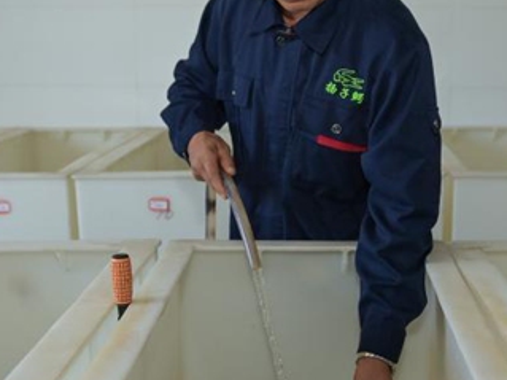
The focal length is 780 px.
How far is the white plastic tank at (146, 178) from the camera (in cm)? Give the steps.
Edge pixels: (73, 184), (204, 184)
Physical span ≈ 31.8 cm
Span in pixels = 204 - 73 = 131 px
Depth = focal length × physical span / span in pixels = 780 × 31.8 / 131 = 189.3 cm
